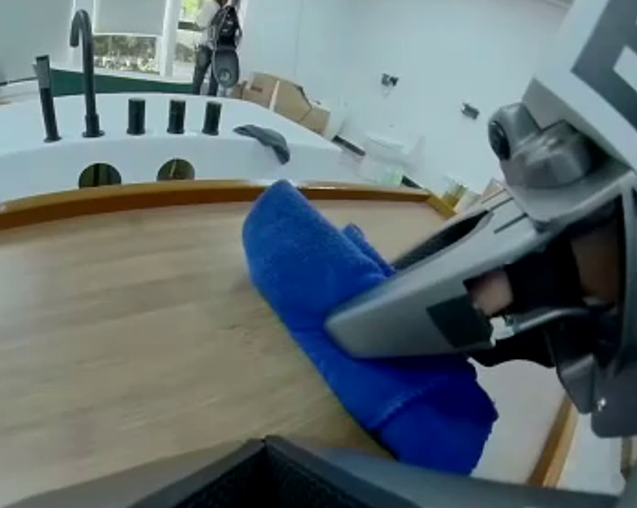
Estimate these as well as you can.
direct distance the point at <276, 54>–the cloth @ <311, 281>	3.921m.
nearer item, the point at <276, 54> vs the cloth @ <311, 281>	The cloth @ <311, 281>.
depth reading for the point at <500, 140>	0.110m.
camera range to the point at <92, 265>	0.123m.
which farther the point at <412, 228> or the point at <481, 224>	The point at <412, 228>.
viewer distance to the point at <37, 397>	0.065m.
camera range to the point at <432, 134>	2.959m.
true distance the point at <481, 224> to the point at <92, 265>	0.189m.
